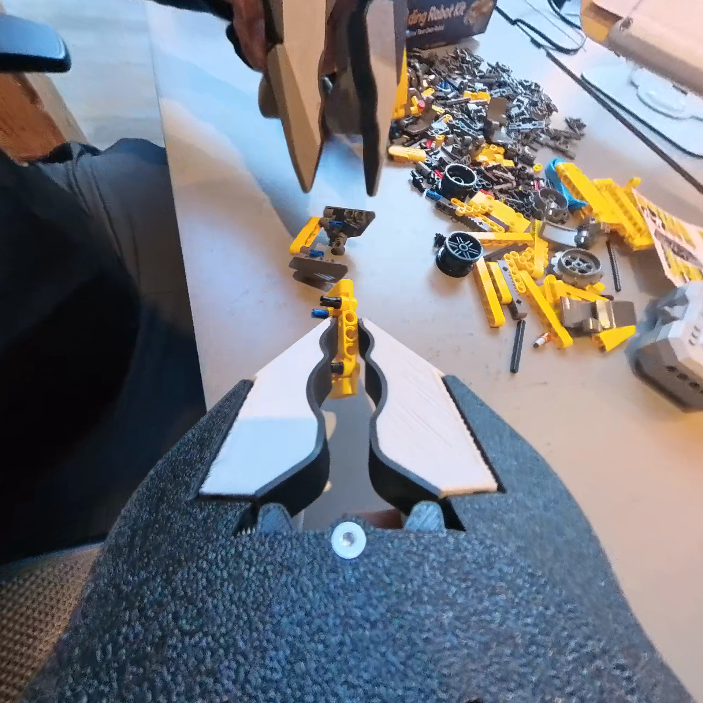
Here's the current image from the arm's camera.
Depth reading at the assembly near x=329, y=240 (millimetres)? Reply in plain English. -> Approximately 234 millimetres.
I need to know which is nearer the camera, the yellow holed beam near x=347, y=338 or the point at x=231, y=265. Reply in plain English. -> Should be the yellow holed beam near x=347, y=338.
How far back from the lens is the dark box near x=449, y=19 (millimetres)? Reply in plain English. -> It's about 409 millimetres away.
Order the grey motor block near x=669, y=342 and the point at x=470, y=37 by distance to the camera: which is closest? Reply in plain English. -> The grey motor block near x=669, y=342 is nearer the lens.
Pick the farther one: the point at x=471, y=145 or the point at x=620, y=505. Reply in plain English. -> Probably the point at x=471, y=145.
